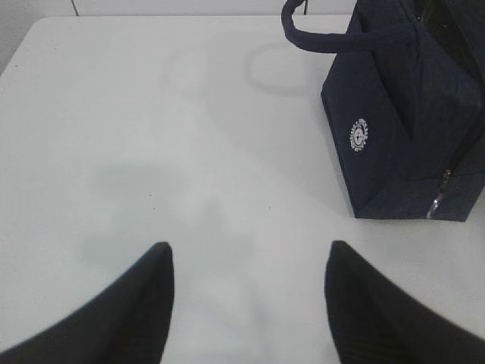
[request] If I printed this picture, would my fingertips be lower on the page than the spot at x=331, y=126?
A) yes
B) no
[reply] A) yes
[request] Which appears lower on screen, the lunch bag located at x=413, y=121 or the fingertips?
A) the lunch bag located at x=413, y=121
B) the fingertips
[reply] B) the fingertips
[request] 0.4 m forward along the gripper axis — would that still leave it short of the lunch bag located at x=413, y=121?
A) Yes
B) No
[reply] B) No
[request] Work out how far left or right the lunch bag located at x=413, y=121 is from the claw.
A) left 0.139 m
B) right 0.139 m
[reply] B) right 0.139 m
